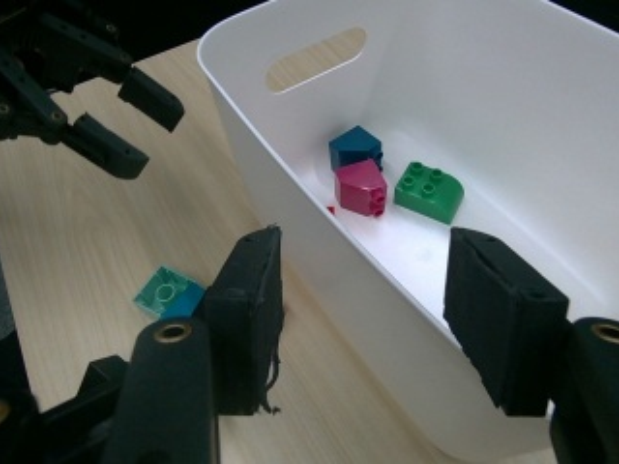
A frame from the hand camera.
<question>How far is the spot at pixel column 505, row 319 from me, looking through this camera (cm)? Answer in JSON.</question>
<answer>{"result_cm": 7.1}</answer>
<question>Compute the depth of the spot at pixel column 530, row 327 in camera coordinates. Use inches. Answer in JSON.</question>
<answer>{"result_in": 2.7}</answer>
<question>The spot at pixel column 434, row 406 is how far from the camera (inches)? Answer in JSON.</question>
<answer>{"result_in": 7.0}</answer>
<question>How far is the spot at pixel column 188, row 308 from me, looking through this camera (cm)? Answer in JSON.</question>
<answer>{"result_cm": 26.7}</answer>
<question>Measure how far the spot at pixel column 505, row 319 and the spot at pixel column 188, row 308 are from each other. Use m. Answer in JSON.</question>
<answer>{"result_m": 0.227}</answer>
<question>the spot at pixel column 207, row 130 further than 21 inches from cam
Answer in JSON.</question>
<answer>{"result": false}</answer>
